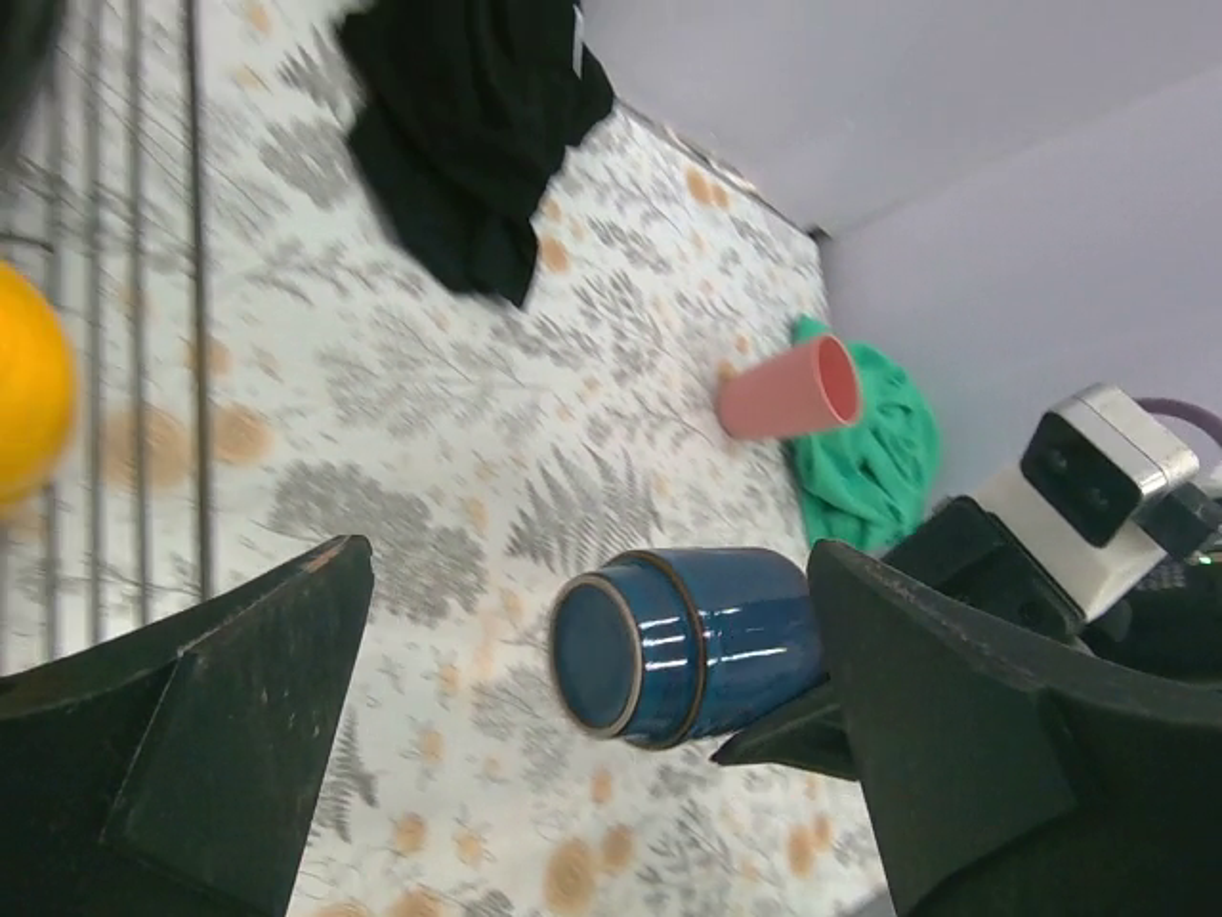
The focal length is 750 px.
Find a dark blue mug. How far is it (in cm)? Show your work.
Location: (680, 644)
Endpoints: (663, 550), (704, 735)
Apparent size = sqrt((704 - 663)^2 + (735 - 550)^2) = 189 px
Physical size ≈ 5.6 cm
Depth = focal length * physical size / apparent size = 750 * 5.6 / 189 = 22.2 cm
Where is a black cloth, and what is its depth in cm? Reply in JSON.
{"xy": [482, 100], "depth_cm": 45.6}
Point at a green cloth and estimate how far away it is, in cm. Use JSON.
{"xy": [863, 476], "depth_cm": 72.5}
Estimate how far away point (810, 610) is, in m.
0.245
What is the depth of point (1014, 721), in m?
0.078
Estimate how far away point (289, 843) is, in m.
0.112
